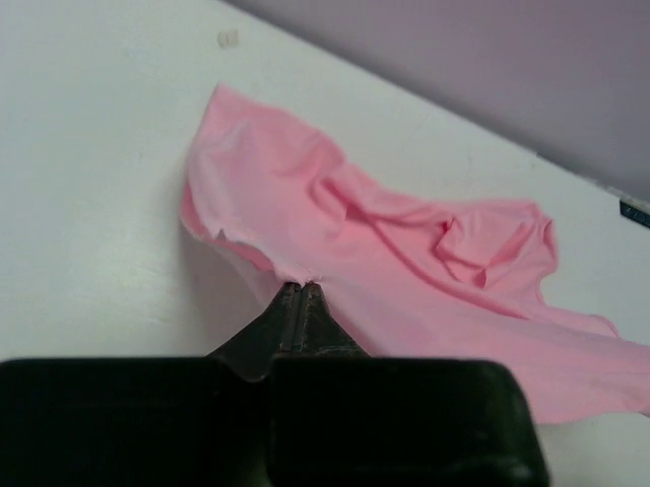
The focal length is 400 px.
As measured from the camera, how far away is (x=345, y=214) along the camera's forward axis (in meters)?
0.482

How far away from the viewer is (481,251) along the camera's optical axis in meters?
0.526

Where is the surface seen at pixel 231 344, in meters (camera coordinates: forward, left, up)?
(0.088, 0.019, -0.021)

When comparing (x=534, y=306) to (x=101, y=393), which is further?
(x=534, y=306)

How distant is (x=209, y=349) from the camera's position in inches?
15.85

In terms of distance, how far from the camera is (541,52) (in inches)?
19.39

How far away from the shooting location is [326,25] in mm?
518

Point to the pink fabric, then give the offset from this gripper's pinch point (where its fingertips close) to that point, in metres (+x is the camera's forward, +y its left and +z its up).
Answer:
[406, 254], offset (0.346, -0.116, 0.008)

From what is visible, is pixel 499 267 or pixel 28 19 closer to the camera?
pixel 28 19

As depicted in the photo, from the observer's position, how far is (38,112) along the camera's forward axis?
396mm

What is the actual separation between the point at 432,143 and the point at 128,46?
409 mm

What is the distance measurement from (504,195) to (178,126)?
474mm

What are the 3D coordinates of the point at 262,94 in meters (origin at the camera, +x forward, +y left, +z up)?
(0.494, 0.068, 0.190)

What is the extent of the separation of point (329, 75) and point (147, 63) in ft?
0.751

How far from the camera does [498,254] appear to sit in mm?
535

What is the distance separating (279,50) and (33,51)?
275mm

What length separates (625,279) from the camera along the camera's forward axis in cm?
66.6

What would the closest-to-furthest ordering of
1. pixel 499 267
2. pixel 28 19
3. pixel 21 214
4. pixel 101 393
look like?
pixel 101 393, pixel 21 214, pixel 28 19, pixel 499 267
